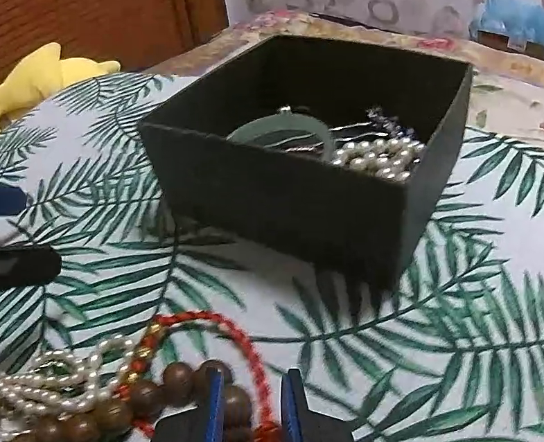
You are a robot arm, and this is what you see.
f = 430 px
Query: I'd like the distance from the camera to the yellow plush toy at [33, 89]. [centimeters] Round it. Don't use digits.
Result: sixty-two centimetres
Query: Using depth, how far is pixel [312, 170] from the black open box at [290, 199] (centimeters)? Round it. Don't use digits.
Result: two centimetres
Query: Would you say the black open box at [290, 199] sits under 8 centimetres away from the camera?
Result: nope
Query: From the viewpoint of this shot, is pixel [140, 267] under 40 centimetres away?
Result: yep
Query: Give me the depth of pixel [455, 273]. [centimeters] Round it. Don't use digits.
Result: seventeen centimetres
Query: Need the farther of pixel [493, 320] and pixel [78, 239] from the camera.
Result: pixel [78, 239]
